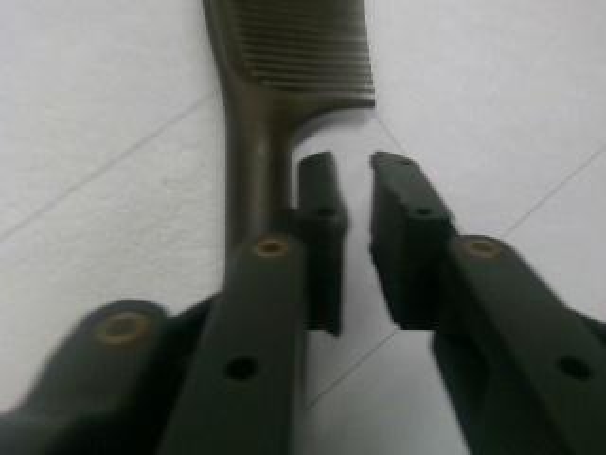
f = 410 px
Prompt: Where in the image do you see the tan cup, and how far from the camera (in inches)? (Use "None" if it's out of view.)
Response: None

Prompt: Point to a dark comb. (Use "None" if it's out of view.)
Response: <288, 86>

